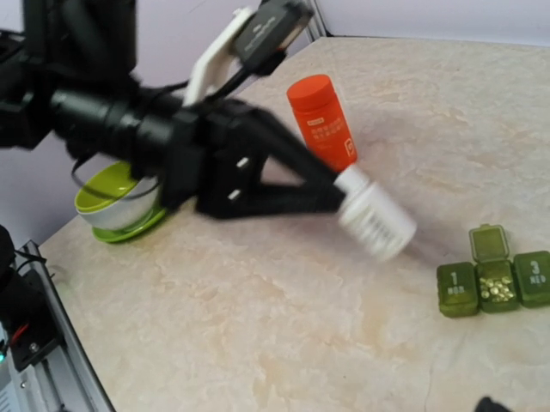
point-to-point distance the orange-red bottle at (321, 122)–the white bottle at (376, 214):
236 millimeters.
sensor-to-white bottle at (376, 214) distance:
255 millimeters.
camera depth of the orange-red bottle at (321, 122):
470 millimeters.
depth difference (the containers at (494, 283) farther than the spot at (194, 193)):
45 millimeters.
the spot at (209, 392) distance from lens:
349 millimeters.
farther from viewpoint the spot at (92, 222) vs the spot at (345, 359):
The spot at (92, 222).
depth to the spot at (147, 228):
583 millimeters.
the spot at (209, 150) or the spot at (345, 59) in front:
The spot at (209, 150).
